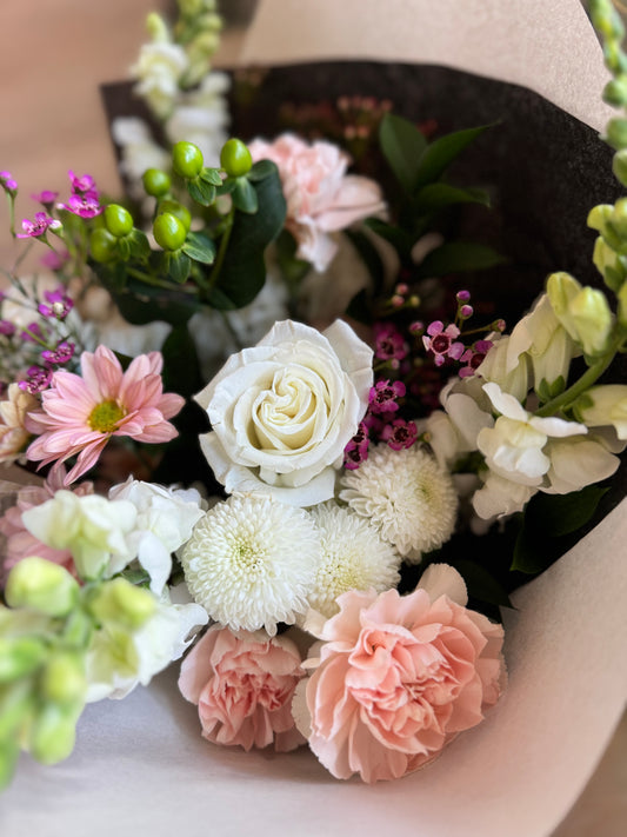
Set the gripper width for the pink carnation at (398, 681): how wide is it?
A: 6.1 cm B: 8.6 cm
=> A: 6.1 cm
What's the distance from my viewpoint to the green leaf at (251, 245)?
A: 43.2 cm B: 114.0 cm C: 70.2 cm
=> A: 43.2 cm
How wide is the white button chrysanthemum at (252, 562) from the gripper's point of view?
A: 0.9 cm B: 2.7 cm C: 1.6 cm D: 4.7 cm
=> D: 4.7 cm
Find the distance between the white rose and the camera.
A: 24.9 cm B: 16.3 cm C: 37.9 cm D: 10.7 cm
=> C: 37.9 cm
